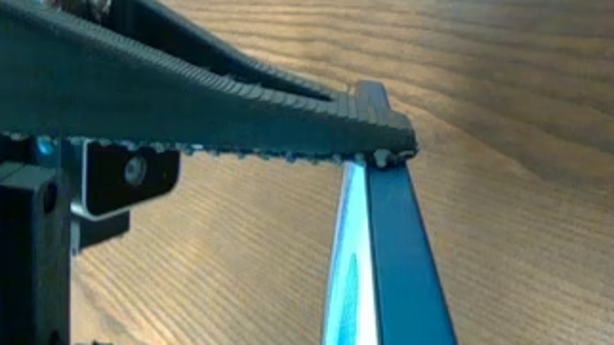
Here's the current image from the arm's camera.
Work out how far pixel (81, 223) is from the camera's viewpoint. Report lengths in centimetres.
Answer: 17.7 centimetres.
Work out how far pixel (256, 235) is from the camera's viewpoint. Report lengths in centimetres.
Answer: 39.7 centimetres.
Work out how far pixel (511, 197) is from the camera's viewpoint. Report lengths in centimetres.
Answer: 27.9 centimetres.
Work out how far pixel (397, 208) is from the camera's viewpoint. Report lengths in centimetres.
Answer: 9.4 centimetres.
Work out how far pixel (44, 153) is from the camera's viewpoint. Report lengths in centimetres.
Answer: 16.2 centimetres.
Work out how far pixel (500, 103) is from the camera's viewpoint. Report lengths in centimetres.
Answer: 30.2 centimetres.
